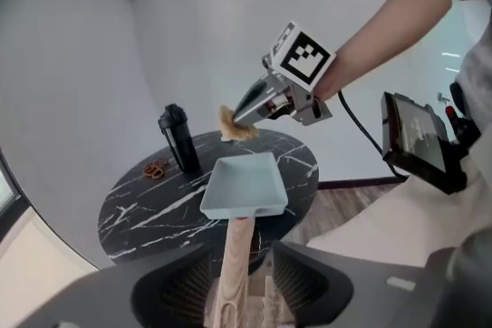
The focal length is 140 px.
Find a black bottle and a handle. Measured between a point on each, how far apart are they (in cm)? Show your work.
Black bottle: at (177, 138), depth ≈ 37.7 cm
Handle: at (235, 279), depth ≈ 14.7 cm
Gap in the image plane ≈ 30.9 cm
Depth gap = 37.7 - 14.7 = 23.0 cm
Total distance = √(gap in the image plane² + depth gap²) = √(30.9² + 23.0²) = 38.5 cm
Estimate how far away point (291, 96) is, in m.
0.188
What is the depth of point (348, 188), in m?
1.139
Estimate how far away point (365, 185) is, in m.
1.112
